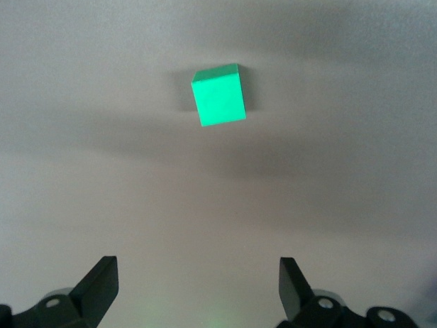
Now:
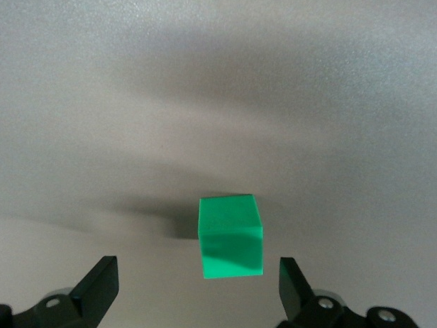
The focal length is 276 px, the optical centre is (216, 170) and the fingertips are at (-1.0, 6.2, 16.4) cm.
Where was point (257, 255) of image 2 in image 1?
[239, 98]
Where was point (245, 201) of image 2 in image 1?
[229, 67]
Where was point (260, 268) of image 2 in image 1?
[243, 111]
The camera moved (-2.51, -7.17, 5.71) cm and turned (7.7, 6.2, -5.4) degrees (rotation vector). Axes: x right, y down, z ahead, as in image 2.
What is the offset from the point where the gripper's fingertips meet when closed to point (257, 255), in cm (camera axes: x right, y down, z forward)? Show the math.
In image 1: (239, 98)
Lens distortion: small
Without the rotation = (239, 98) rotated by (-7.7, -6.2, 5.4) degrees = (214, 138)
Shift in y = 138 - 255 = -117 px
Pixels from centre = 138 - 170 = -32 px
Depth = (focal length · move down - pixels from centre · move ahead) / shift = (276 · (-7.17) - (-32) · 5.71) / (-117) = (-1978.92 - (-182.72)) / (-117) = -1796.2 / (-117) = 15.4 cm
Right of the camera = (x - centre x) · depth / focal length = (257 - 216) · 15.4 / 276 = 2.3 cm
Down from the camera = (y - centre y) · depth / focal length = (255 - 170) · 15.4 / 276 = 4.7 cm
Offset = (right, down, depth) - fingertips = (2.3, 4.7, 15.4) - (-1.0, 6.2, 16.4) = (3.3, -1.5, -1.0) cm
Is that point where the fingertips would close? maybe
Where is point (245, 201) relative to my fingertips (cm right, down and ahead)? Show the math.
In image 1: (229, 67)
Lens distortion: small
Without the rotation = (229, 67) rotated by (-7.7, -6.2, 5.4) degrees = (207, 108)
Shift in y = 108 - 201 = -93 px
Pixels from centre = 108 - 170 = -62 px
Depth = (focal length · move down - pixels from centre · move ahead) / shift = (276 · (-7.17) - (-62) · 5.71) / (-93) = (-1978.92 - (-354.02)) / (-93) = -1624.9 / (-93) = 17.5 cm
Right of the camera = (x - centre x) · depth / focal length = (245 - 216) · 17.5 / 276 = 1.8 cm
Down from the camera = (y - centre y) · depth / focal length = (201 - 170) · 17.5 / 276 = 2.0 cm
Offset = (right, down, depth) - fingertips = (1.8, 2.0, 17.5) - (-1.0, 6.2, 16.4) = (2.8, -4.2, 1.1) cm
Is that point where the fingertips would close? no
